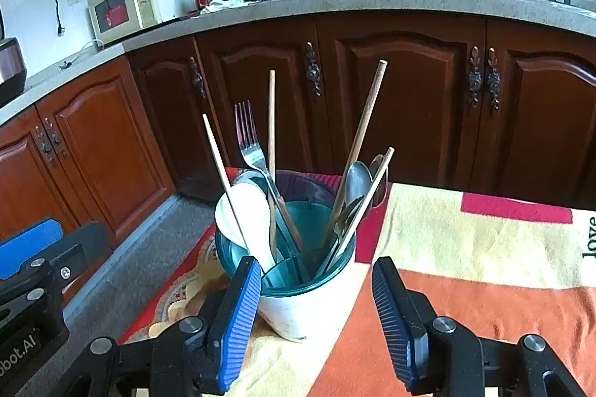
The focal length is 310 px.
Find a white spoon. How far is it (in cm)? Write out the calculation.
Location: (250, 202)
Opposite edges: (235, 243), (269, 209)
Size in pixels = √((269 − 235)² + (243 − 209)²) = 48 px
True size ≈ 4.5 cm
Distance from the camera = focal length × true size / size in pixels = 310 × 4.5 / 48 = 29.1 cm
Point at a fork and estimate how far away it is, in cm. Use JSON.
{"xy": [259, 161], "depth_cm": 28.8}
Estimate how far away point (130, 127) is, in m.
1.076
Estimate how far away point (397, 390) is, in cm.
24.3
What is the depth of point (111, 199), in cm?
105.0
